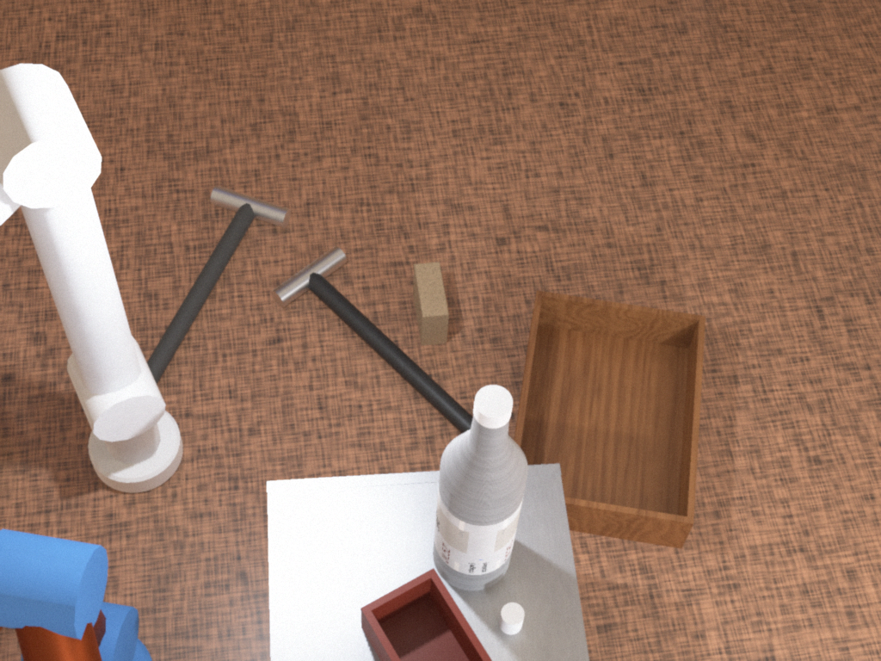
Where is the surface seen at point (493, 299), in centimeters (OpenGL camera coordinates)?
(7.1, 4.1, -175.0)

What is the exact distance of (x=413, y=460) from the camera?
161.3 centimetres

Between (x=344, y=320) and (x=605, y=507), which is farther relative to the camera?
(x=344, y=320)

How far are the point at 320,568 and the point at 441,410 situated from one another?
40.9 centimetres

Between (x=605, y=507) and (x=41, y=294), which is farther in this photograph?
(x=41, y=294)

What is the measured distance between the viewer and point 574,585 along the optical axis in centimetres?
126.5

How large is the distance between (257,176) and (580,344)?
522 mm

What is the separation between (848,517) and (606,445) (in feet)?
1.007

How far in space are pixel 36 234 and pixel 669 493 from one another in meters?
0.821

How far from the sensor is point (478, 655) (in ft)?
3.854

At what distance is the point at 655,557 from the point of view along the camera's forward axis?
1.555m

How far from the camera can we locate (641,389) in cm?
167.9

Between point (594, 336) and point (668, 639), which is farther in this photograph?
point (594, 336)

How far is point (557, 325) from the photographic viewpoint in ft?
5.643

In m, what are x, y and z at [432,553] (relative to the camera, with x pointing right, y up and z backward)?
(-0.008, -0.219, -1.277)

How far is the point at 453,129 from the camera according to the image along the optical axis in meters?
1.913

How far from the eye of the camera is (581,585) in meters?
1.532
